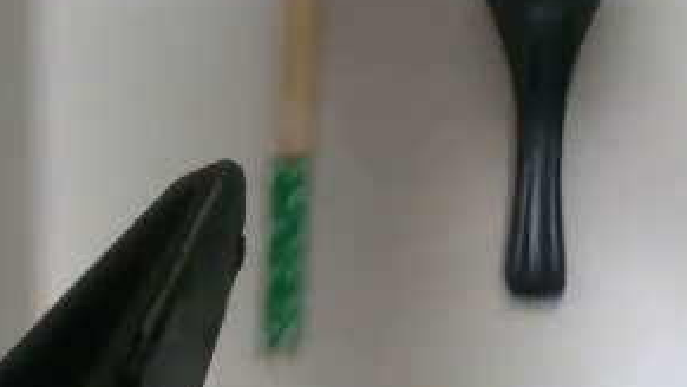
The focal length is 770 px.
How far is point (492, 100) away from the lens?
0.293 m

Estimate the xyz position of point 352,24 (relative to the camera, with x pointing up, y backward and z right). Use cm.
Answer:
(6.4, -29.7, 0.4)

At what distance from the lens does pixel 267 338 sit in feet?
1.002

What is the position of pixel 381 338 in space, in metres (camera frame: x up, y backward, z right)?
(-0.056, -0.299, 0.015)

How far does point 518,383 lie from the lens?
0.285 m

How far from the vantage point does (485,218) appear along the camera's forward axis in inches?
11.50

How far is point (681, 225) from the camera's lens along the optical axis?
273mm

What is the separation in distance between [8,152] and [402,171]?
0.146 meters

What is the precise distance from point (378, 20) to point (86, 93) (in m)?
0.117

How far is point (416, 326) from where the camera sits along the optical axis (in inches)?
11.66

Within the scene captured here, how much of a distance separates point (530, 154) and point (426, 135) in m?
0.042

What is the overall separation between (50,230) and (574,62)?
0.211 meters

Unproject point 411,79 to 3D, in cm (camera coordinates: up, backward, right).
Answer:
(4.4, -29.7, 2.7)

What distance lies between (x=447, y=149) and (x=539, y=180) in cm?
3.9

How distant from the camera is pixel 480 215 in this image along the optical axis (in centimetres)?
29.3

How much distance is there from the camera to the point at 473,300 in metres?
0.291

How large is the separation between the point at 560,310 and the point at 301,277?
10.1cm

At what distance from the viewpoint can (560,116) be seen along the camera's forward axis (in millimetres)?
277
